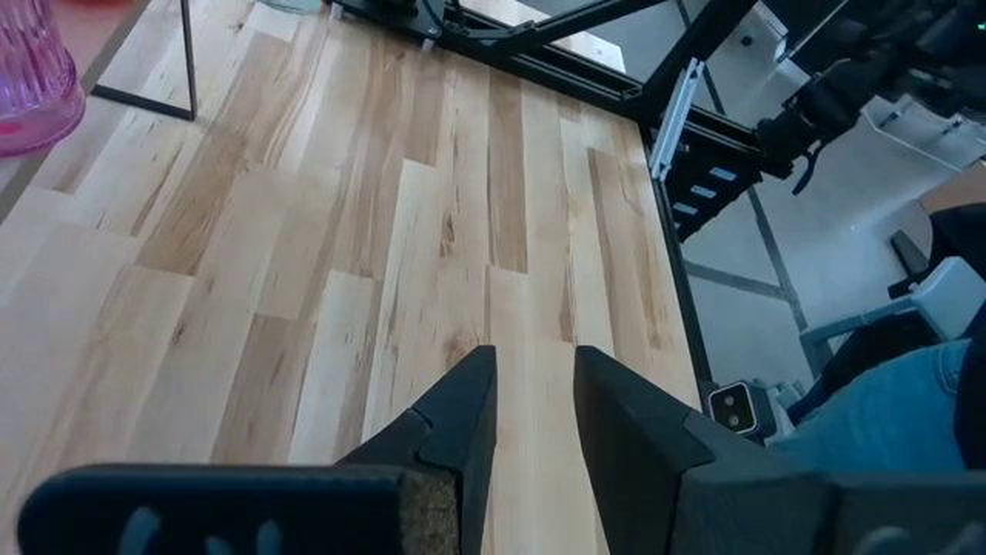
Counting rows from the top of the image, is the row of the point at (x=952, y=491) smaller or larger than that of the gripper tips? larger
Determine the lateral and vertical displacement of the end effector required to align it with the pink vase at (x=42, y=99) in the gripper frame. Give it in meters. left 0.194 meters / up 0.056 meters
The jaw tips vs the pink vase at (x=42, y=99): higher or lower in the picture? lower
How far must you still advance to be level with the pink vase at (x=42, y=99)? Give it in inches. 4.6 inches
